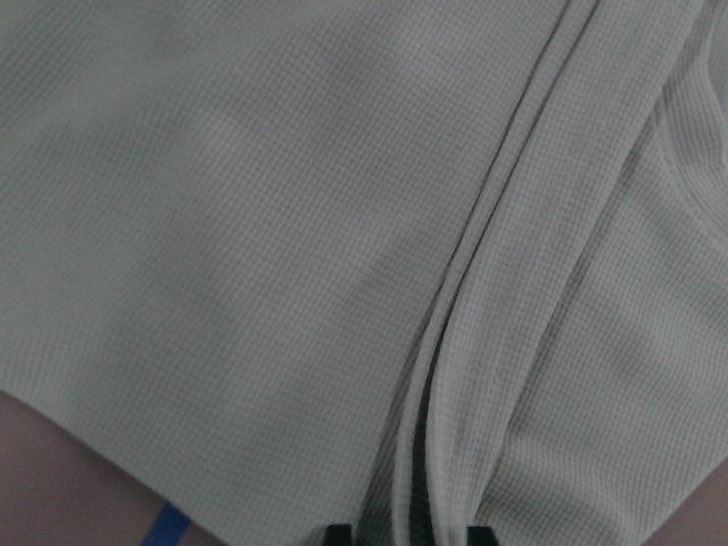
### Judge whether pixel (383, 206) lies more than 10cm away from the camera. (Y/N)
Y

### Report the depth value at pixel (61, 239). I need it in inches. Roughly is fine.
6in

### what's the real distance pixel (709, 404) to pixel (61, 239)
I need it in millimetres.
218mm

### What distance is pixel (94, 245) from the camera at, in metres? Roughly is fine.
0.16m

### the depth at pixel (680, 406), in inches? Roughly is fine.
7in

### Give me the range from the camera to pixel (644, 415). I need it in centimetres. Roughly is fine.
18cm

